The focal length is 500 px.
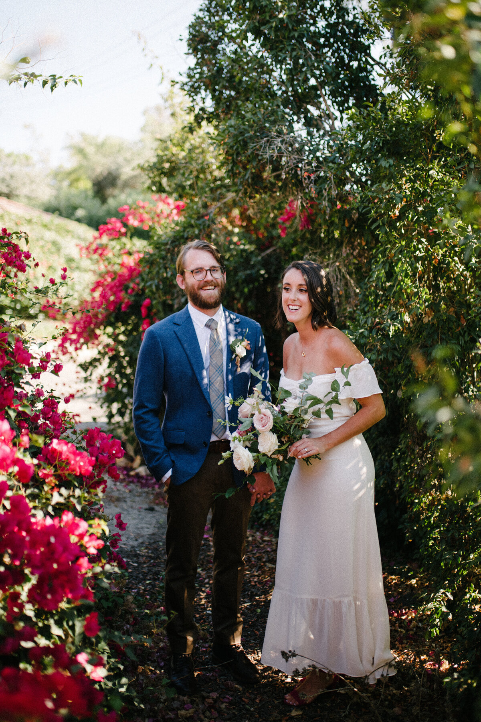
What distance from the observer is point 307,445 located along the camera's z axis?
2.52 metres

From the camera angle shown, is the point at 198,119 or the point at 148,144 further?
the point at 148,144

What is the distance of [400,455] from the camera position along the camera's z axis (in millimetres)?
3594

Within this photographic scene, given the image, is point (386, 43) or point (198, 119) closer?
point (386, 43)

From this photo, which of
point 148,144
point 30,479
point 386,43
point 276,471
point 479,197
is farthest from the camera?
point 148,144

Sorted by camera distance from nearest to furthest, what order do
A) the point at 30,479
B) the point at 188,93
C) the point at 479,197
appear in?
the point at 479,197 → the point at 30,479 → the point at 188,93

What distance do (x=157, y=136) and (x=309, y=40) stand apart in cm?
349

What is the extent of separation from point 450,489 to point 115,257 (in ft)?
16.1

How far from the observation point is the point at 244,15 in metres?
4.48

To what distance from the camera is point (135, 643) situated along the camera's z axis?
6.28ft

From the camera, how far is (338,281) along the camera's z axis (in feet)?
14.2

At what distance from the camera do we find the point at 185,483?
2.71m

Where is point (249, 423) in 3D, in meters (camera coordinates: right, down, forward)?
(0.05, 0.31, 2.51)

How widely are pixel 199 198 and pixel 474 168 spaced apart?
10.8 feet

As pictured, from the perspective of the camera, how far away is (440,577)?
297cm

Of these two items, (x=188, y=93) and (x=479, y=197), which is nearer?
(x=479, y=197)

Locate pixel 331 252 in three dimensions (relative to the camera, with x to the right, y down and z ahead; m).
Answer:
(0.82, -0.98, 4.50)

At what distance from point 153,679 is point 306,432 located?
1305 millimetres

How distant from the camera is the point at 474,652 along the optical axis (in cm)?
214

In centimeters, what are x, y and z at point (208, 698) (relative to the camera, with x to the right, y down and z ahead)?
(-17, 176, 261)

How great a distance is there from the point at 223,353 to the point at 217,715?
1859mm

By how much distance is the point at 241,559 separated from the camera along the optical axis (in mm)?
2924

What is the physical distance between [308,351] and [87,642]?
1772 mm
